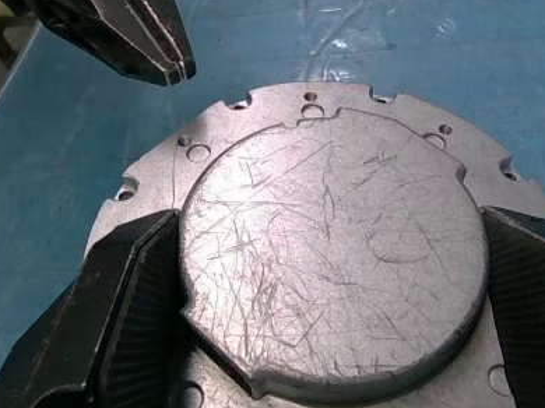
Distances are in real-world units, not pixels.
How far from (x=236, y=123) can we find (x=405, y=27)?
0.436 feet

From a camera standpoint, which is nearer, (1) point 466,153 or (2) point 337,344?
(2) point 337,344

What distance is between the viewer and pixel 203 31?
0.238 meters

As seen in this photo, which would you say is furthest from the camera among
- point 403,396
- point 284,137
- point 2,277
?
point 2,277

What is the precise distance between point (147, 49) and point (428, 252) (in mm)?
71

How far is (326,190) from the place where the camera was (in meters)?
0.101

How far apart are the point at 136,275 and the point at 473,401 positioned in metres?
0.053

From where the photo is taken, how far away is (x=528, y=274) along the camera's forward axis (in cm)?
8.2

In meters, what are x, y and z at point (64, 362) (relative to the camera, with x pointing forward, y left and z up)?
(0.063, 0.023, -0.018)

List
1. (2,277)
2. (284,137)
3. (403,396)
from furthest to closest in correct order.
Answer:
(2,277) → (284,137) → (403,396)

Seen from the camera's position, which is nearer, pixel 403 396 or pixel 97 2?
pixel 403 396

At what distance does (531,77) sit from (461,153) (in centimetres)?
10.4

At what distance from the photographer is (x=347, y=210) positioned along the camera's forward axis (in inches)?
3.86

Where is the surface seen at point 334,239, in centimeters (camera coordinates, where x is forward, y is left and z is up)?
(9.5, -1.0, -0.6)

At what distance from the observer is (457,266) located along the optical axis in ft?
0.301

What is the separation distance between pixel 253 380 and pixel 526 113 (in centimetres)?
14.6

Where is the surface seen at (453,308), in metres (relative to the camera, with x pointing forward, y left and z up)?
(0.088, -0.028, -0.016)

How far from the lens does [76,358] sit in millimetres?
63

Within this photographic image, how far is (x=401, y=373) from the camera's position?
0.268 ft

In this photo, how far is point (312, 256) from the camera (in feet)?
0.305

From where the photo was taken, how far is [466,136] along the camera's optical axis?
0.115 meters

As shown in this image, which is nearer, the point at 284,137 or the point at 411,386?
the point at 411,386

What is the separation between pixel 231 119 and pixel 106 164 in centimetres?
9.6
